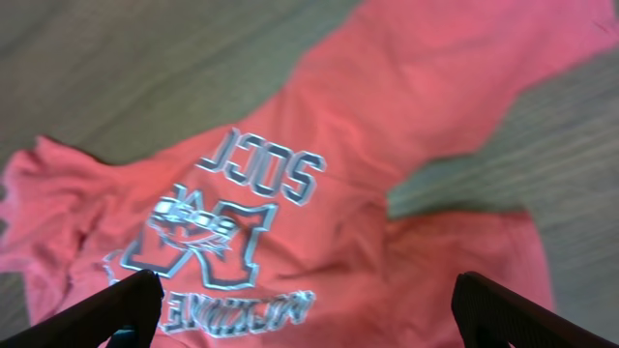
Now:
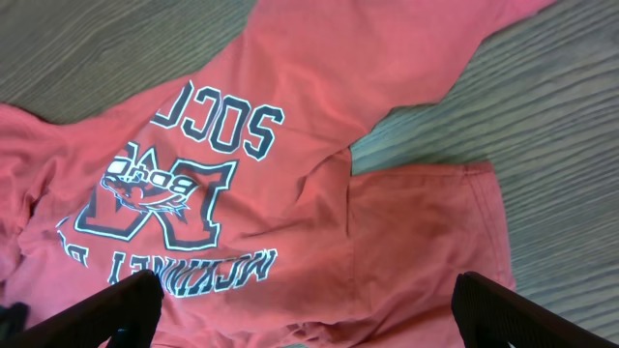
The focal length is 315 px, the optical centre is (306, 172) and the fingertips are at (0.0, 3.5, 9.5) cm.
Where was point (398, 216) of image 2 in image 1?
[435, 262]
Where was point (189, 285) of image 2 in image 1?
[225, 325]
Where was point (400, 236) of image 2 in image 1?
[438, 283]
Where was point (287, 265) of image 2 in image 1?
[323, 308]
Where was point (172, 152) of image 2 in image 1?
[216, 194]
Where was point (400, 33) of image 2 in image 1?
[435, 89]
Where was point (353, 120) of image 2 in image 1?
[390, 168]
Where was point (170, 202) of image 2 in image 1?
[211, 242]
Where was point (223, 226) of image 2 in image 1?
[261, 267]
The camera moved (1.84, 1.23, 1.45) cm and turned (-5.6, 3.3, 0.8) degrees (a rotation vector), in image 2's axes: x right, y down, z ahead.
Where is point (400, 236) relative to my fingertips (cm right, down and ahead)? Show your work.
Same point in image 1: (438, 283)
Lens distortion: small
With the camera's turn undone = (438, 283) rotated by (5.6, -3.3, -0.8) degrees = (415, 246)
Disparity in x = 415 - 400 = 15 px
Pixels from centre = 415 - 306 = 109 px
Depth = (focal length × move right - pixels from centre × move ahead) / disparity = (315 × 1.84 - 109 × 1.45) / 15 = (579.6 - 158.05) / 15 = 421.55 / 15 = 28.1 cm
Right of the camera = (x - centre x) × depth / focal length = (400 - 306) × 28.1 / 315 = 8.4 cm
Down from the camera = (y - centre y) × depth / focal length = (236 - 172) × 28.1 / 315 = 5.7 cm
From the fingertips = (right, down, depth) - fingertips = (8.4, 5.7, 28.1) - (0.0, 3.5, 9.5) = (8.4, 2.2, 18.6) cm
Would the fingertips close on that exact spot? no
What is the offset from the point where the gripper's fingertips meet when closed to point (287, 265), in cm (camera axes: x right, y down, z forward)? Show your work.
Same point in image 1: (323, 308)
Lens distortion: small
With the camera's turn undone = (323, 308) rotated by (5.6, -3.3, -0.8) degrees = (306, 273)
Disparity in x = 306 - 287 = 19 px
Pixels from centre = 306 - 306 = 0 px
Depth = (focal length × move right - pixels from centre × move ahead) / disparity = (315 × 1.84 - 0 × 1.45) / 19 = (579.6 - 0) / 19 = 579.6 / 19 = 30.5 cm
Right of the camera = (x - centre x) × depth / focal length = (287 - 306) × 30.5 / 315 = -1.8 cm
Down from the camera = (y - centre y) × depth / focal length = (265 - 172) × 30.5 / 315 = 9.0 cm
From the fingertips = (right, down, depth) - fingertips = (-1.8, 9.0, 30.5) - (0.0, 3.5, 9.5) = (-1.8, 5.5, 21.0) cm
Would the fingertips close on that exact spot? no
